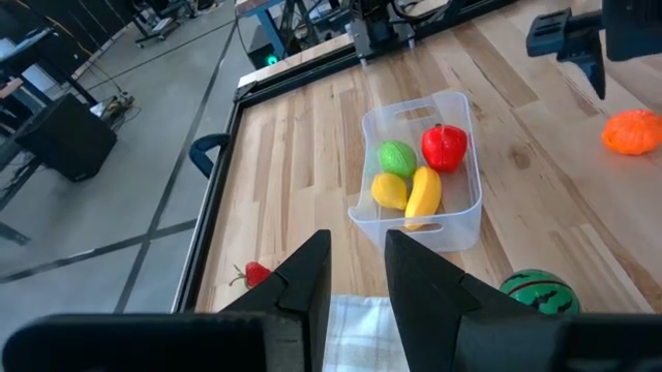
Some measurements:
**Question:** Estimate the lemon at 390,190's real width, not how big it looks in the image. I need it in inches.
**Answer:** 1.8 inches

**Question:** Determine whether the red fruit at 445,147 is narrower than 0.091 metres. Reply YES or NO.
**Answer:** YES

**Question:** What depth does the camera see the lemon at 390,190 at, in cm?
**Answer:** 40.9 centimetres

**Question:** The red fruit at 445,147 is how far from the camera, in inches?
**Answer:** 15.6 inches

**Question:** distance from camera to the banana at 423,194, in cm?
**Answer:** 39.3 centimetres

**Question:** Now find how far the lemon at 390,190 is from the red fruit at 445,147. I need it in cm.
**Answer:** 8.2 centimetres

